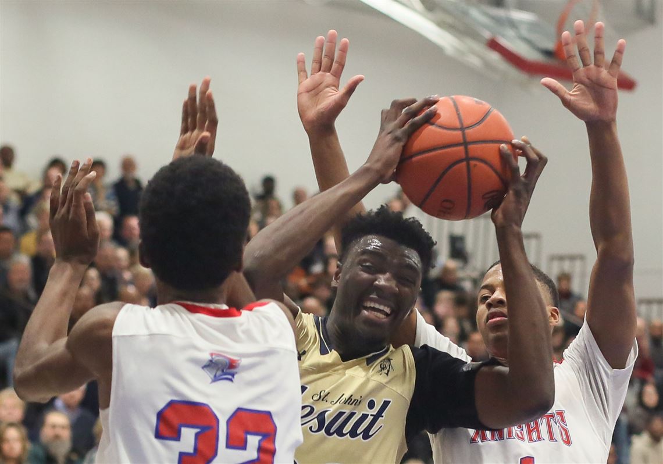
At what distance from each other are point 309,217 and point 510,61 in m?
9.87

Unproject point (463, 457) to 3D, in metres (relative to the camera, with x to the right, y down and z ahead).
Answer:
(0.47, 0.80, 3.24)

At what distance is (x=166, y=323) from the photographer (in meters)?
2.28

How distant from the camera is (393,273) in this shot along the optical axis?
3189 millimetres

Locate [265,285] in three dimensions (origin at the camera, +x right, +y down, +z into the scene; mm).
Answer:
(-195, 159, 2689)

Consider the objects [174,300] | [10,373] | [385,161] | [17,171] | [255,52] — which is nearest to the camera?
[174,300]

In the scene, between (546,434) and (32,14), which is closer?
(546,434)

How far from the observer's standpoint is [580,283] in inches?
626

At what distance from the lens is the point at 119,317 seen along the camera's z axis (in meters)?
2.25

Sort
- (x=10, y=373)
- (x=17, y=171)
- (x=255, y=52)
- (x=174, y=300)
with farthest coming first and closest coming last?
1. (x=255, y=52)
2. (x=17, y=171)
3. (x=10, y=373)
4. (x=174, y=300)

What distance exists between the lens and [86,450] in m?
7.50

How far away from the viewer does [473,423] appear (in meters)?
3.00

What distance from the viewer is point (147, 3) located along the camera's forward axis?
14.0 m

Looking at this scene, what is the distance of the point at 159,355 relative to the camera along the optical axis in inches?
88.0

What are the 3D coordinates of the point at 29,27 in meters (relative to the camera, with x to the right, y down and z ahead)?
(-4.29, -2.92, 12.97)

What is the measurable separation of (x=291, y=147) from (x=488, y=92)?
4323 mm

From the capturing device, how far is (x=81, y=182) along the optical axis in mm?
2715

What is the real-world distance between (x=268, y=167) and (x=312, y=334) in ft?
38.1

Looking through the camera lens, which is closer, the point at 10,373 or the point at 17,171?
the point at 10,373

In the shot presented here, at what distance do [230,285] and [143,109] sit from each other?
11.7m

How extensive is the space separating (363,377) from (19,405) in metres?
5.22

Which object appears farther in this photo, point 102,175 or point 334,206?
point 102,175

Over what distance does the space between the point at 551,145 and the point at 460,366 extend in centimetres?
1382
